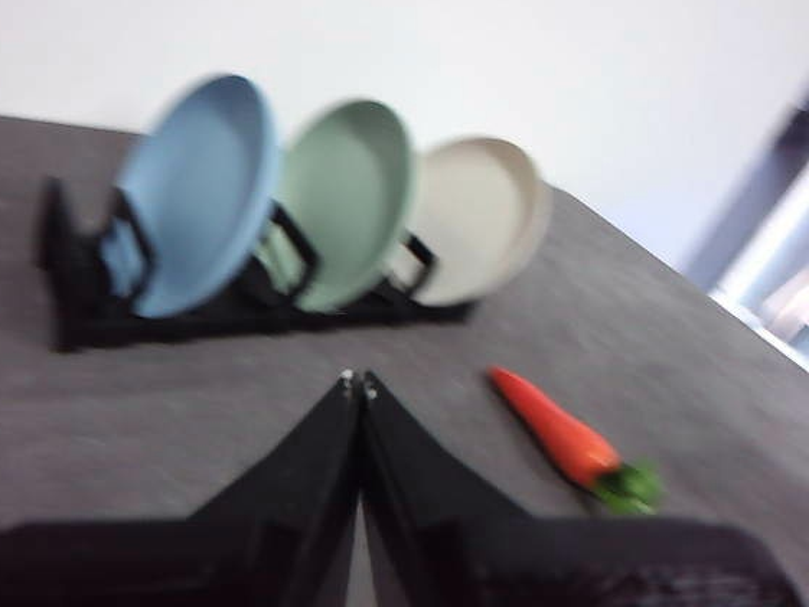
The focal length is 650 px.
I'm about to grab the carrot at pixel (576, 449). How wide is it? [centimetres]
Around 4.4 cm
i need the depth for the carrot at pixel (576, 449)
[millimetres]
Around 535 mm
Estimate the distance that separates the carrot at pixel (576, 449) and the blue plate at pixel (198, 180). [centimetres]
Around 37.8 cm
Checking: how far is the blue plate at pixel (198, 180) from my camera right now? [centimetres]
Around 53.6 cm
